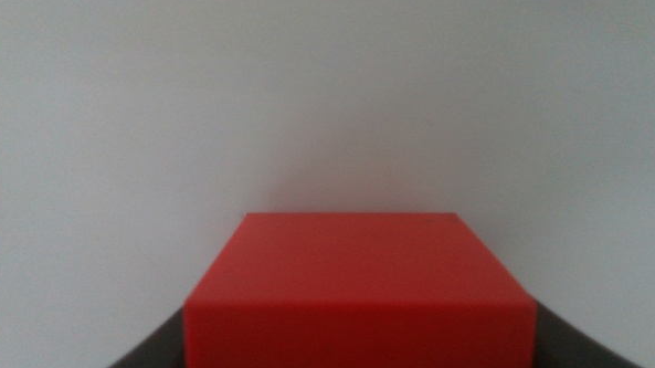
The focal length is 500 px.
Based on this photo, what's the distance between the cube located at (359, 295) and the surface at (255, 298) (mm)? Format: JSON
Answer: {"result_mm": 17}
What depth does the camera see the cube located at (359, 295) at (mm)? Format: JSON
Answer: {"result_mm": 85}
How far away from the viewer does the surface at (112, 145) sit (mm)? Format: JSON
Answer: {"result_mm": 141}
